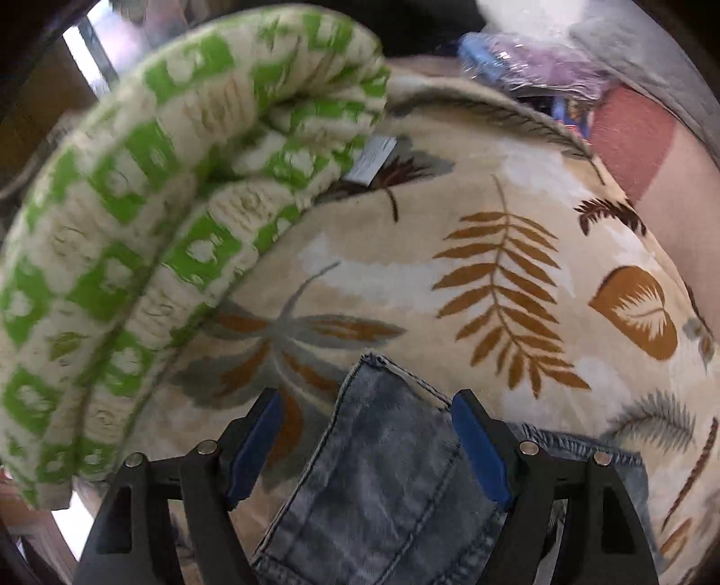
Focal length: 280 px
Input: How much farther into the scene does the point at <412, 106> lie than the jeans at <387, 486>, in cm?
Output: 10.6
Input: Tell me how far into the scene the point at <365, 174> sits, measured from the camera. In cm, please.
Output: 21.2
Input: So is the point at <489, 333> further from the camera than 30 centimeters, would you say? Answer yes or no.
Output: No.
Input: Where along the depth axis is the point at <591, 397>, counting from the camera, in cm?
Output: 15.4
